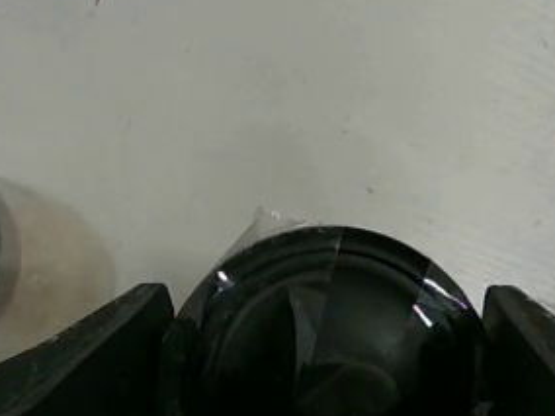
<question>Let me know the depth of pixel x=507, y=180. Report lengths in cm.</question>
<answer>27.2</answer>
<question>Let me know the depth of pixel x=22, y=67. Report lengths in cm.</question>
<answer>28.1</answer>
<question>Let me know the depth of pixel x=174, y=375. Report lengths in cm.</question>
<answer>10.0</answer>
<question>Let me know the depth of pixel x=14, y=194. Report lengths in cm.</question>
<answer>27.2</answer>
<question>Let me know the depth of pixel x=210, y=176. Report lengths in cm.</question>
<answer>27.3</answer>
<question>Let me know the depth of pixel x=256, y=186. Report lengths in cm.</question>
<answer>27.2</answer>
